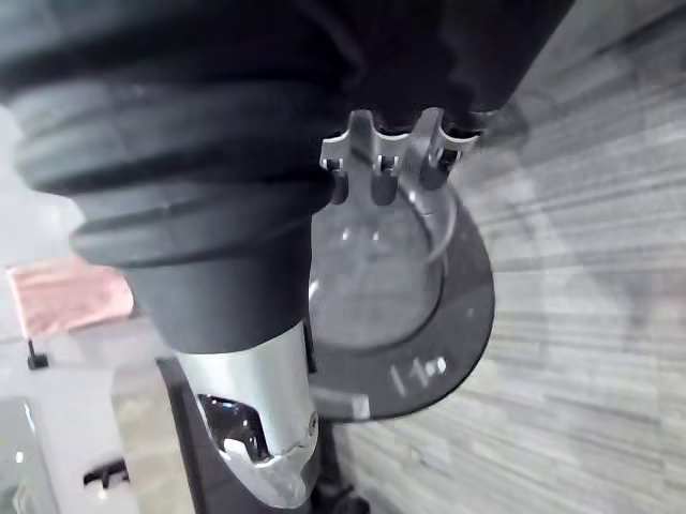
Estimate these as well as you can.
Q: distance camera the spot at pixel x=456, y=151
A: 13.6cm
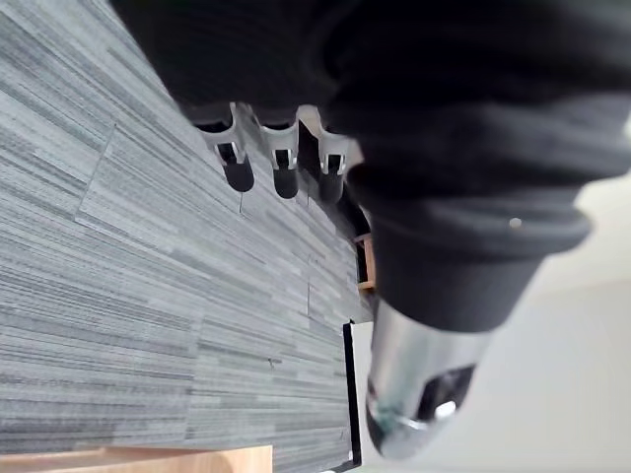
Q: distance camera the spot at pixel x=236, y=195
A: 107.2cm
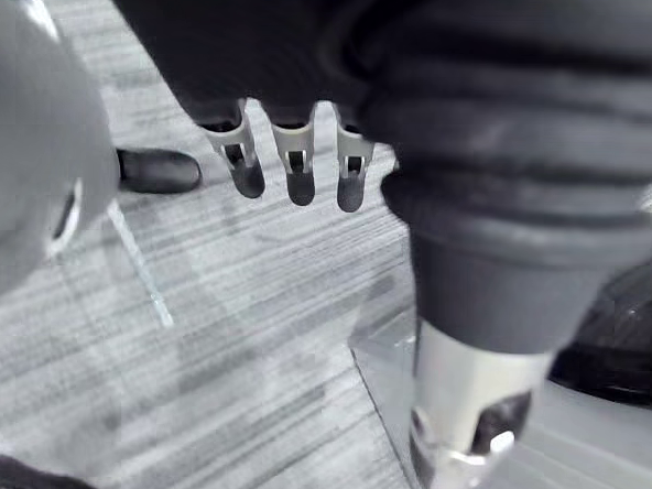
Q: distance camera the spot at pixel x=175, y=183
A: 57.3cm
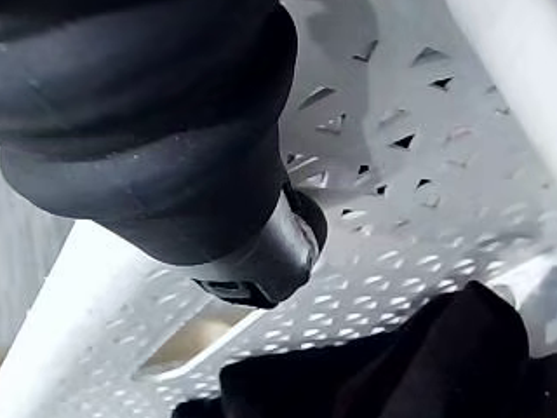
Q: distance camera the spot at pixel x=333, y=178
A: 12.5cm
